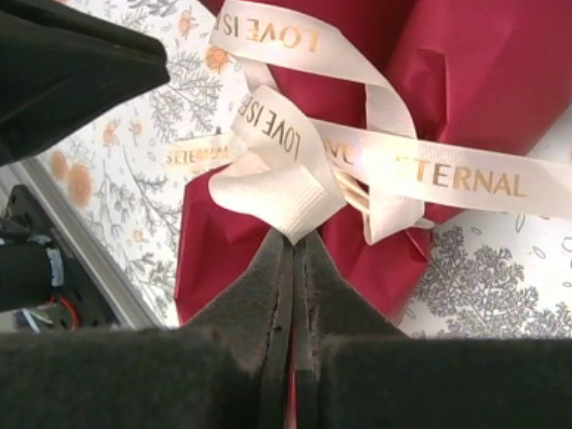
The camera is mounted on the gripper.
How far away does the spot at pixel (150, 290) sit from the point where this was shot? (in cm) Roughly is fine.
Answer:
The camera is 49 cm from the spot at pixel (150, 290).
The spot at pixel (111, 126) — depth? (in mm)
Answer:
About 505 mm.
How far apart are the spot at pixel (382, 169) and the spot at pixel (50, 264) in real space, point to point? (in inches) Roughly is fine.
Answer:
It's about 16 in.
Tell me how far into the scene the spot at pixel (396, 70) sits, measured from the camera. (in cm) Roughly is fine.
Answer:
About 24 cm from the camera.
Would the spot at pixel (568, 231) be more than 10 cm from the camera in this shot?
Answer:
yes
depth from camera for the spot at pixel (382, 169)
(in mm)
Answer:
248 mm from the camera.
